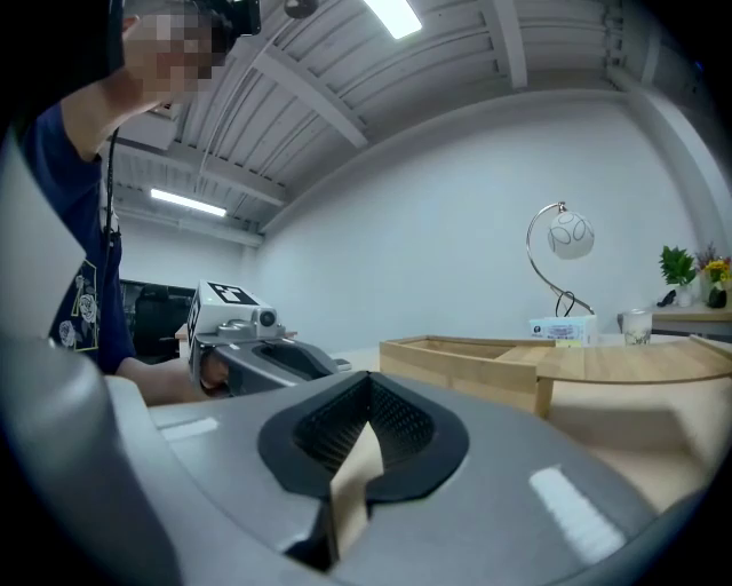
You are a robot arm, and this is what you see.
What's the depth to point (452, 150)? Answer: 113.6 centimetres
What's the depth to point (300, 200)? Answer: 237.6 centimetres
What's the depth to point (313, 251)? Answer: 207.0 centimetres
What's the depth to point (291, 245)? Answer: 243.3 centimetres
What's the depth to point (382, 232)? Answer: 149.2 centimetres
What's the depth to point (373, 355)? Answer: 51.4 centimetres
